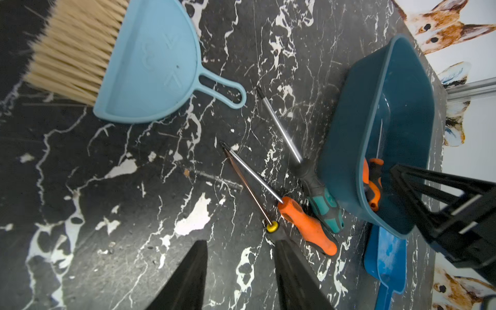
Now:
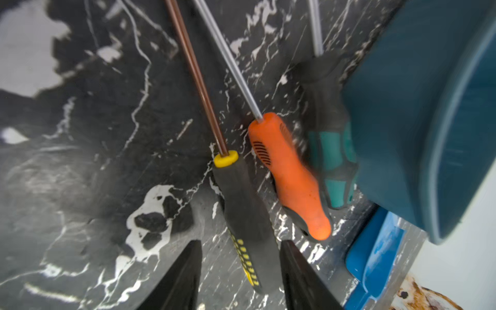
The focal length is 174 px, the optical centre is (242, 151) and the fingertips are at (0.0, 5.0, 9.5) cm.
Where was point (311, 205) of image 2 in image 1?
[320, 237]
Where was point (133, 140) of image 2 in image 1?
[233, 231]
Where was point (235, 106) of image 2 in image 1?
[269, 199]
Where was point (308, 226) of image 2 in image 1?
[323, 249]
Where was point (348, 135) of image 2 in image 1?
[327, 194]
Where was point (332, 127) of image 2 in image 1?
[317, 194]
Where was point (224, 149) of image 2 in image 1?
[269, 221]
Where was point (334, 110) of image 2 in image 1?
[316, 186]
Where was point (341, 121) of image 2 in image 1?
[321, 190]
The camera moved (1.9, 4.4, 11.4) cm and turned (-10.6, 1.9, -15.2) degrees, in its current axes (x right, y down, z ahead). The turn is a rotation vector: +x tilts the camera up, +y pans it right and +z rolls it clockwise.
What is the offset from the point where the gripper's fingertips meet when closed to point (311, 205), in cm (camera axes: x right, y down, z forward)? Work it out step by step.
Match in image 1: (320, 237)
Lens distortion: small, but non-square pixels can throw off triangulation
Depth ≈ 10.9 cm
Right of the camera ≈ 4.3 cm
Down from the camera ≈ 3.2 cm
From the fingertips = (right, down, depth) − fingertips = (4.3, 3.2, 10.9) − (0.0, 5.0, 9.5) = (4.3, -1.8, 1.4) cm
Between the fingers? no
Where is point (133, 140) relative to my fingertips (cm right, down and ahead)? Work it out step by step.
Match in image 1: (233, 231)
Lens distortion: small
With the camera's turn undone = (233, 231) rotated by (10.6, -1.9, 15.2) degrees = (213, 190)
Parallax in x = 213 − 133 = 80 px
Pixels from centre = 213 − 242 = -29 px
Depth = (focal length × move right − pixels from centre × move ahead) ÷ parallax = (174 × 1.9 − (-29) × 11.4) ÷ 80 = (330.6 − (-330.6)) ÷ 80 = 661.2 ÷ 80 = 8.3 cm
Right of the camera = (x − centre x) × depth ÷ focal length = (133 − 242) × 8.3 ÷ 174 = -5.2 cm
Down from the camera = (y − centre y) × depth ÷ focal length = (140 − 151) × 8.3 ÷ 174 = -0.5 cm
From the fingertips = (right, down, depth) − fingertips = (-5.2, -0.5, 8.3) − (0.0, 5.0, 9.5) = (-5.2, -5.5, -1.2) cm
Between the fingers? no
